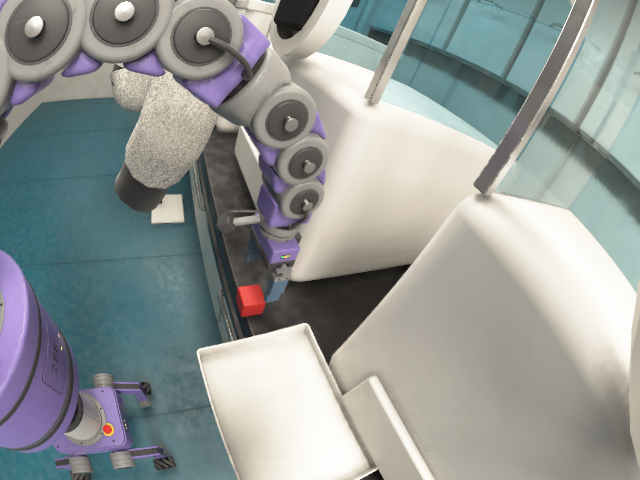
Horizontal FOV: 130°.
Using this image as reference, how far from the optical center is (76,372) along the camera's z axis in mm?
400

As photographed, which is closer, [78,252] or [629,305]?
[629,305]

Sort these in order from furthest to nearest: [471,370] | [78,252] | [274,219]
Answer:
[78,252]
[274,219]
[471,370]

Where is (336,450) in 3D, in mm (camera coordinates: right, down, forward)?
(31, 396, 429)

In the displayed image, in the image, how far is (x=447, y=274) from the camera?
0.30 meters

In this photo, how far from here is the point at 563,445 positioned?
155 mm

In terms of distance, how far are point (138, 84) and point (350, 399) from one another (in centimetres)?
151.2

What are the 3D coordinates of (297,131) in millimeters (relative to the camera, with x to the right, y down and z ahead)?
(-25, -119, 293)

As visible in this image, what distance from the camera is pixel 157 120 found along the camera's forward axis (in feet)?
1.53

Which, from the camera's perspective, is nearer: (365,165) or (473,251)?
(473,251)

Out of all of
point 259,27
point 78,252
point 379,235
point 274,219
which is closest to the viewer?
point 274,219

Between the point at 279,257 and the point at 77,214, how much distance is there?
82.92 inches

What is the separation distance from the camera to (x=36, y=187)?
1533 millimetres

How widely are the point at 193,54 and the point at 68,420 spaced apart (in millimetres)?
670

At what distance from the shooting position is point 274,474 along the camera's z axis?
37.4 centimetres

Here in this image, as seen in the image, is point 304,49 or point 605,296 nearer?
point 605,296

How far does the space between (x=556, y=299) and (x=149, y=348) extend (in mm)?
1603

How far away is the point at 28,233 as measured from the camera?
4.140ft

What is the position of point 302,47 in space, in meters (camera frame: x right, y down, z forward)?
(-0.036, -0.396, 0.488)

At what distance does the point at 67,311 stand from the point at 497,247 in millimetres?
1876

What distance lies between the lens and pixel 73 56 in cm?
11.6

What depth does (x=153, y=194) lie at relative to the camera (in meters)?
0.63

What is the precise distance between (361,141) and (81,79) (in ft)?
15.32
